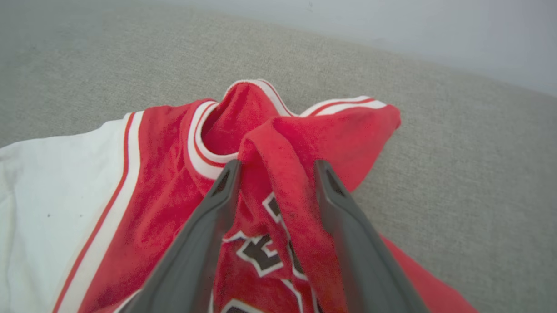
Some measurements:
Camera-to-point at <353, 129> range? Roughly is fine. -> 13cm
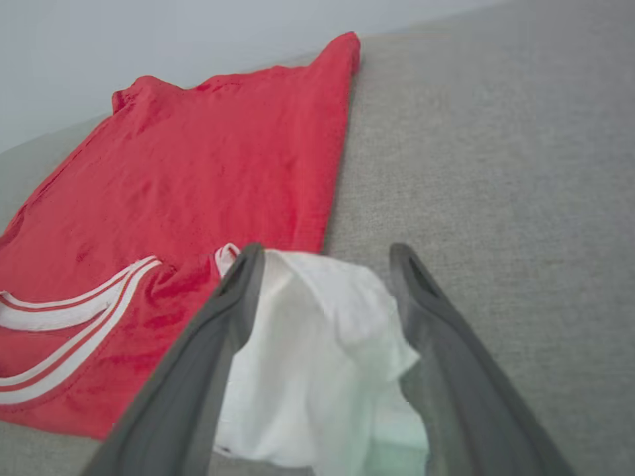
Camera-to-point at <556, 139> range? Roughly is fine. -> 18cm
